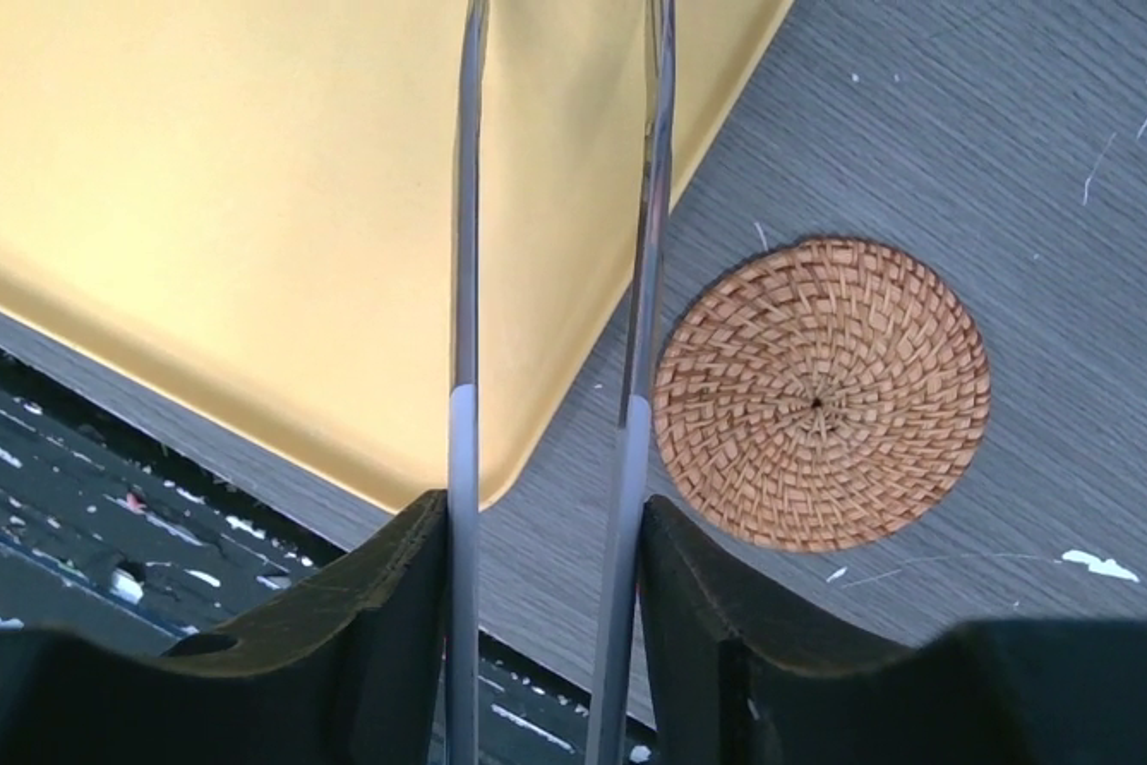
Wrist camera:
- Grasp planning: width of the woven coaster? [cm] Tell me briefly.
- My estimate is 10.5 centimetres.
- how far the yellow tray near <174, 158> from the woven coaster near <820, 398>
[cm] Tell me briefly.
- It comes to 22.0 centimetres.
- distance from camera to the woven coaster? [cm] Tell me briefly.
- I'd say 24.0 centimetres.
